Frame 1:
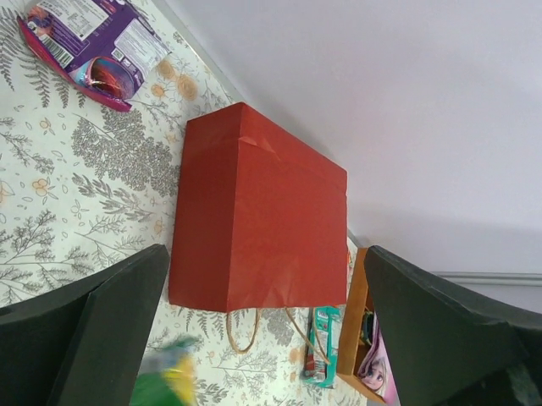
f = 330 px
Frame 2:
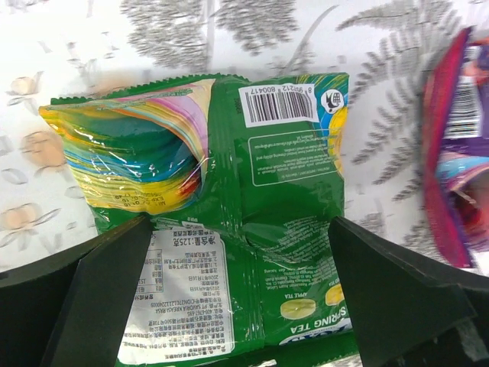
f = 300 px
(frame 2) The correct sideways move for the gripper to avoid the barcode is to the left.
